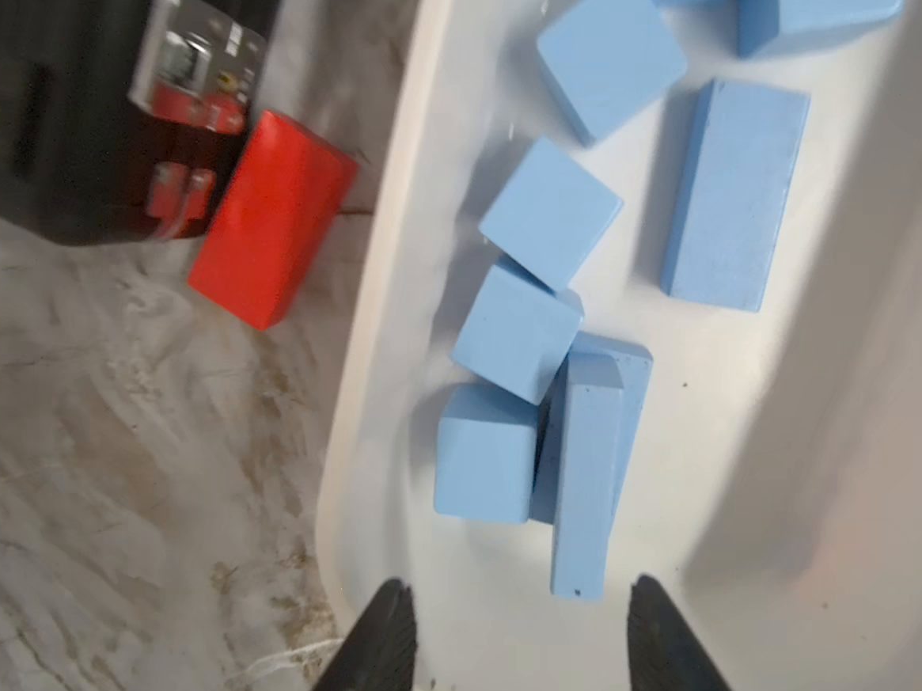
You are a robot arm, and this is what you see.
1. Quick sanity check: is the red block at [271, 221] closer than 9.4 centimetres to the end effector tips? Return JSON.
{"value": false}
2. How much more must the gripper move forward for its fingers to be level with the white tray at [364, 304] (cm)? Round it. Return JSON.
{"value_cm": 4}
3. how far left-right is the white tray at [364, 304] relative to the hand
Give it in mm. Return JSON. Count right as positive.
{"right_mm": -36}
